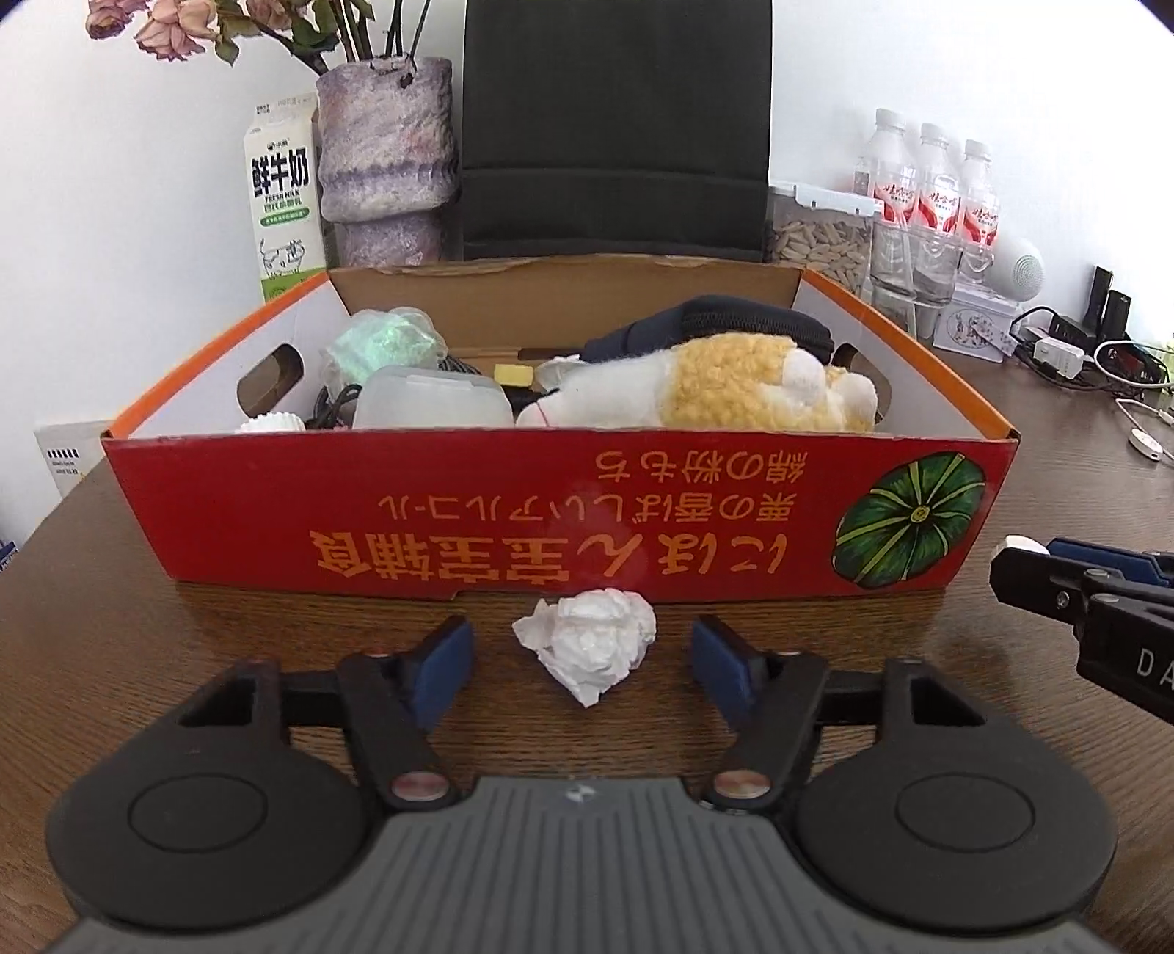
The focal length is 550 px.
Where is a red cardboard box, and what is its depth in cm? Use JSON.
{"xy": [514, 514], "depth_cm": 15.1}
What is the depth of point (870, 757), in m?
0.059
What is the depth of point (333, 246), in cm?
44.6
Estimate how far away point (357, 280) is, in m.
0.319
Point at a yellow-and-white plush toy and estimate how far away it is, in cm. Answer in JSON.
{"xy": [734, 393], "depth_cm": 14.6}
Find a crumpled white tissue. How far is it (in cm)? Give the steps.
Position in the image: (588, 643)
Opposite edges: (560, 598), (631, 671)
Size in the image = √((631 - 560)² + (671 - 598)²) = 102 px
Real size ≈ 2.8 cm
Distance from the camera = focal length · real size / size in the image = 550 · 2.8 / 102 = 15.1 cm
